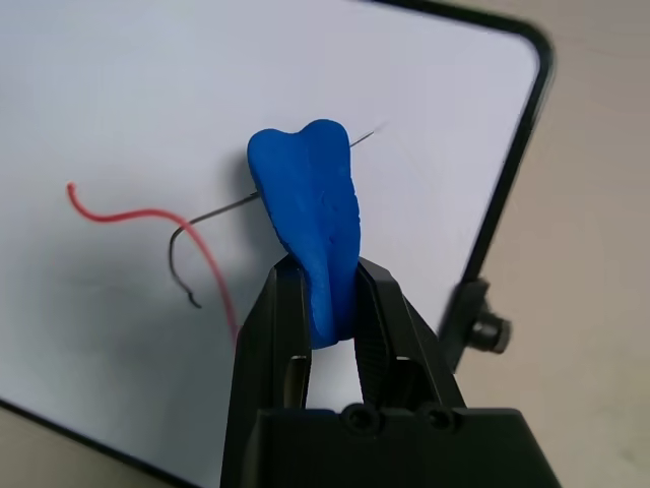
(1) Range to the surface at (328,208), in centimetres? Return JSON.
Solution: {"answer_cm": 12.3}
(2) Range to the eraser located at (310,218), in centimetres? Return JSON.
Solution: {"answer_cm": 12.1}
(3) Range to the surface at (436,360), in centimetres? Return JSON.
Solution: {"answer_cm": 8.8}
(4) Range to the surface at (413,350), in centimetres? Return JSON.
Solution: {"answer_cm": 8.9}
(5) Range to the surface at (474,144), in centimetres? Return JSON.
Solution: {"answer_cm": 14.8}
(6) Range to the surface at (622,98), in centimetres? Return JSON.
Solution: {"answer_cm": 14.5}
